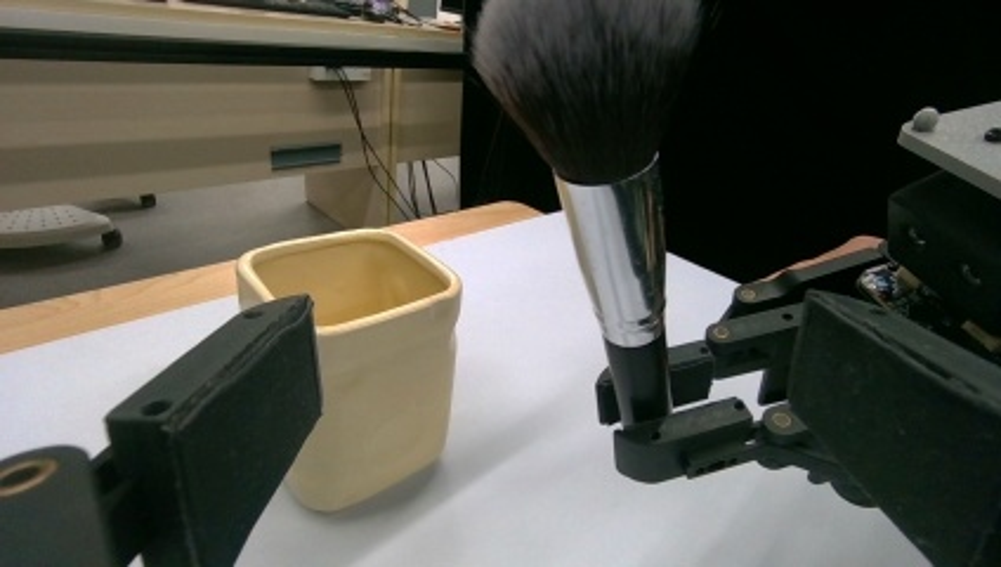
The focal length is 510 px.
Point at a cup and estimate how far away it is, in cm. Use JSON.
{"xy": [383, 289], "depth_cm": 28.3}
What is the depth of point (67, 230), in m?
1.465
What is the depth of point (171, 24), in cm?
100.5
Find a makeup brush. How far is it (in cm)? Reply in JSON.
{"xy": [579, 60], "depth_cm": 7.5}
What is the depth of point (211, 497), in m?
0.062
